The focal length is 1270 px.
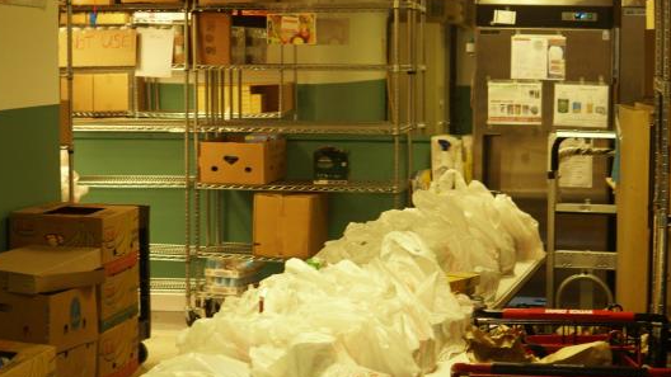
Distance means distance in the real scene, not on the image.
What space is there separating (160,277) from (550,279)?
2961 millimetres

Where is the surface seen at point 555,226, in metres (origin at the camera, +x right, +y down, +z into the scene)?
(1.19, 0.21, 6.91)

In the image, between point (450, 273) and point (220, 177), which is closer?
point (450, 273)

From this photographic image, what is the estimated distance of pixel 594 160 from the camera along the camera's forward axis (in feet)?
23.8

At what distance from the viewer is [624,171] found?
214 inches

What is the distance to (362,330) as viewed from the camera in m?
3.11

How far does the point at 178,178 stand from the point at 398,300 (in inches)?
187

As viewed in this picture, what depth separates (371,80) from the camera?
28.7 ft

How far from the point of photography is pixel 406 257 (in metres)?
3.92

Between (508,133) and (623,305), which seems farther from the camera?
(508,133)

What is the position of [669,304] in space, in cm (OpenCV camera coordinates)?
(102, 35, 393)

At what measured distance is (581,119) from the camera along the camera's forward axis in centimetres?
743

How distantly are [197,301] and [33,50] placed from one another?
274 centimetres

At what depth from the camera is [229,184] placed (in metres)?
7.52

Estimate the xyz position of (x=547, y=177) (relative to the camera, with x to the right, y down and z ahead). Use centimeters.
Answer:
(117, -6, 714)

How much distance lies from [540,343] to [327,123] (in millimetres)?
4391

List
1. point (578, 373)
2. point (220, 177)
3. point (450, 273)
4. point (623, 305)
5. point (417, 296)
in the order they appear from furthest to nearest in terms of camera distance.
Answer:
point (220, 177), point (623, 305), point (450, 273), point (417, 296), point (578, 373)

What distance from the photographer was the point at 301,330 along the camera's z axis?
312 centimetres

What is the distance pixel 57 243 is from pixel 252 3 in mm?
2766

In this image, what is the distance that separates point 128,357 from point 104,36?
8.71 ft

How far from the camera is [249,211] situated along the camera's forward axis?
317 inches

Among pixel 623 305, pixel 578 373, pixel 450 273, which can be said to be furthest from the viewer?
pixel 623 305
